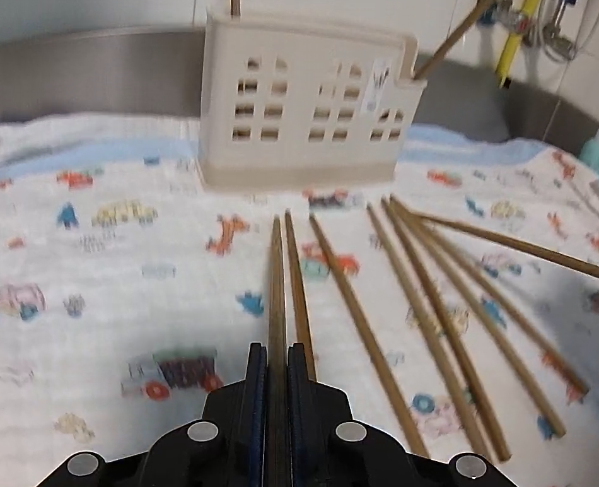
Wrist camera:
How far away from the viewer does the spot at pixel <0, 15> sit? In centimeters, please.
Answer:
24.7
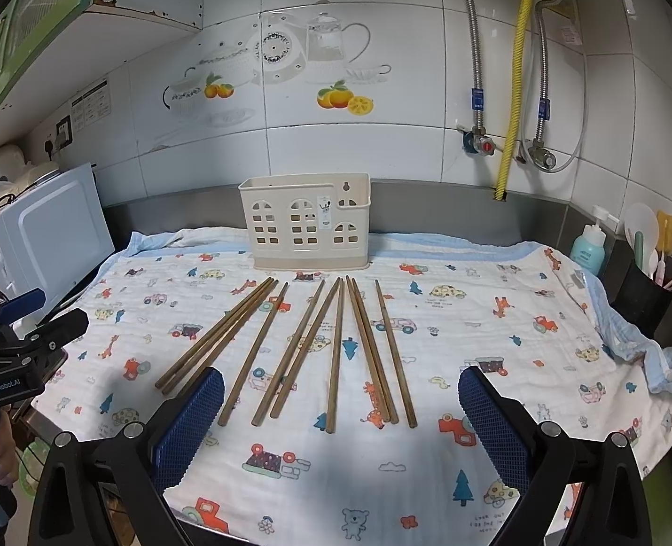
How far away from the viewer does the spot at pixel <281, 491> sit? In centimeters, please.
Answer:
18.1
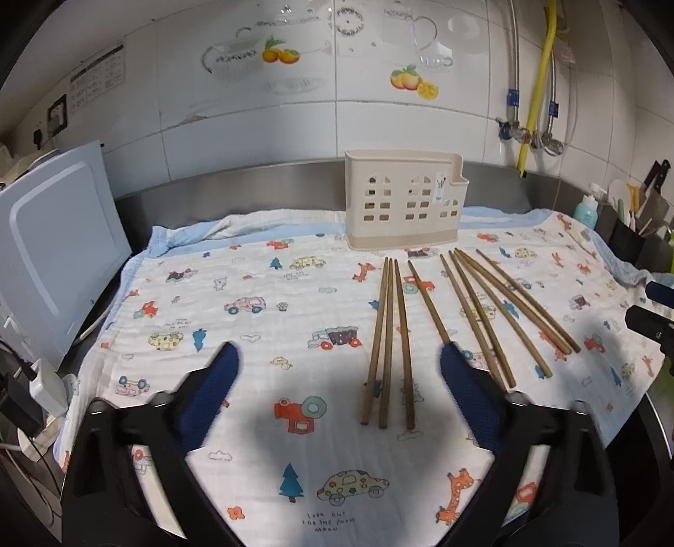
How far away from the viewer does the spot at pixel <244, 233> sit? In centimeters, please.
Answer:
43.6
